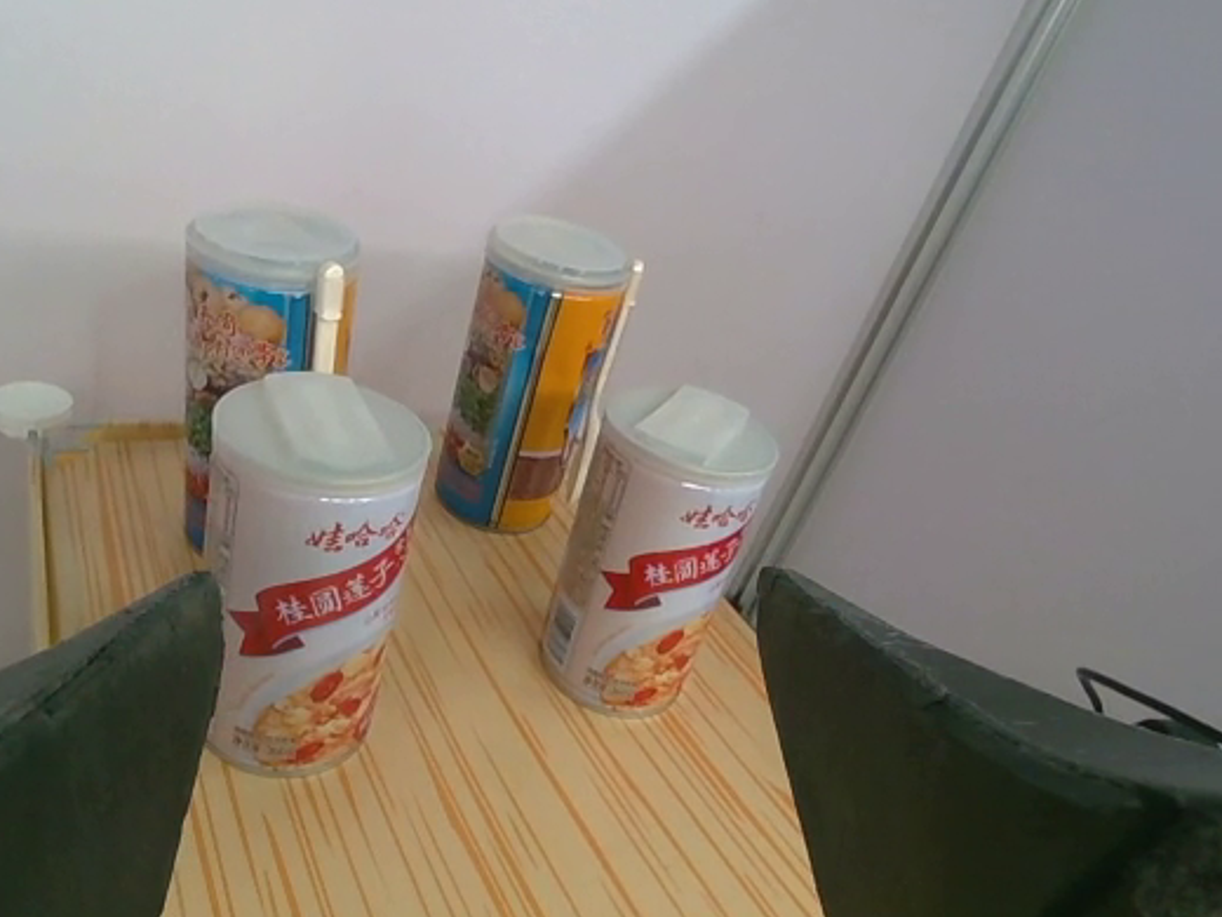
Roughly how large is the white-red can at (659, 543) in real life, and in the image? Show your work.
Actual size ~ 13.4 cm
Opposite edges: (613, 714), (702, 390)
Size in the image = sqrt((702 - 613)**2 + (714 - 390)**2) = 336 px
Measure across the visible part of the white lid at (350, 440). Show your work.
Actual size ~ 6.5 cm
Opposite edges: (223, 398), (423, 465)
Size in the image = sqrt((423 - 223)**2 + (465 - 398)**2) = 211 px
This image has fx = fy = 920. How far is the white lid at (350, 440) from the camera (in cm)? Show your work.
Distance = focal length * actual size / size in the image = 920 * 6.5 / 211 = 28.3 cm
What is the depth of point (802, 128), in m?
0.71
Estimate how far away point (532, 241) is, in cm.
40.9
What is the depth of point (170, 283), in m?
0.55
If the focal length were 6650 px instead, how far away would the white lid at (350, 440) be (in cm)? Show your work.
Distance = focal length * actual size / size in the image = 6650 * 6.5 / 211 = 204.9 cm
